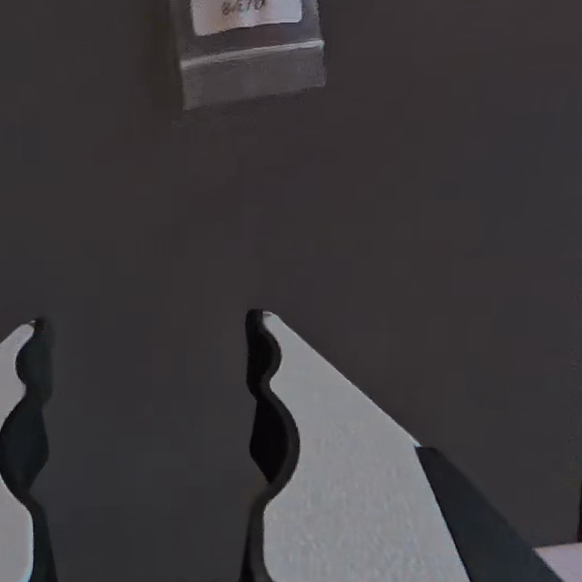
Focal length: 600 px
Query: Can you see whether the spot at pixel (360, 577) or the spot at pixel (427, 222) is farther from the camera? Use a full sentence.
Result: Comparing the spot at pixel (360, 577) with the spot at pixel (427, 222), the object at greater depth is the spot at pixel (427, 222).
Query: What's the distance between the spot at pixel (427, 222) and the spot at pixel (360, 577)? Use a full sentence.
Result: The Euclidean distance from the spot at pixel (427, 222) to the spot at pixel (360, 577) measures 14.0 centimeters.
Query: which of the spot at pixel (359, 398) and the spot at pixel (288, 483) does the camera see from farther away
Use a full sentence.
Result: Comparing the spot at pixel (288, 483) and the spot at pixel (359, 398), the more distant object is the spot at pixel (359, 398).
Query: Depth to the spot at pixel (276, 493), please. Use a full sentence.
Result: As far as I can tell, the spot at pixel (276, 493) is 9.0 centimeters from the camera.
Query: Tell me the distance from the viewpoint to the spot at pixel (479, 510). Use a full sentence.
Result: From the lens, the spot at pixel (479, 510) is about 8.7 centimeters away.
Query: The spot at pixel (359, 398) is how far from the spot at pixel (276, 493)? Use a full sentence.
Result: The actual distance between the spot at pixel (276, 493) and the spot at pixel (359, 398) is close to 2.6 centimeters.
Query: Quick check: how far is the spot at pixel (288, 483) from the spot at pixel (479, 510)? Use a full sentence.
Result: The distance from the spot at pixel (288, 483) to the spot at pixel (479, 510) is 2.6 centimeters.
